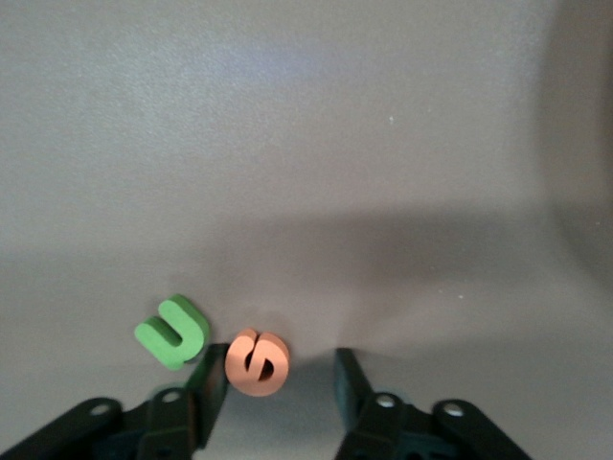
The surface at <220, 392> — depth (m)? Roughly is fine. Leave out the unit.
0.15

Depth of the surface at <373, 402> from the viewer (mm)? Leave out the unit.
112

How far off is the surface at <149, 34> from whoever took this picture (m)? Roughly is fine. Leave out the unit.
0.13

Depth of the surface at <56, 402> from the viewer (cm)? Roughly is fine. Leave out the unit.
16

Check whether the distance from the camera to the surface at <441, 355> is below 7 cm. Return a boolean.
False

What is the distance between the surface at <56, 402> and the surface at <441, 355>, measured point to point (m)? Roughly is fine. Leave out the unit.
0.17

